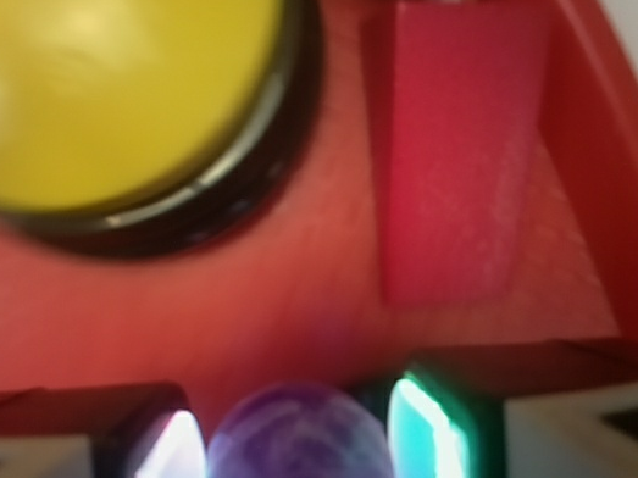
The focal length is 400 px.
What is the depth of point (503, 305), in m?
0.10
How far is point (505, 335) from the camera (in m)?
0.10
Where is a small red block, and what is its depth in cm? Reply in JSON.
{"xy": [455, 72], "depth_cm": 7.0}
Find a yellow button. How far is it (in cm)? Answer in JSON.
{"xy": [87, 87], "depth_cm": 5.3}
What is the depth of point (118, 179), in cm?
5.7
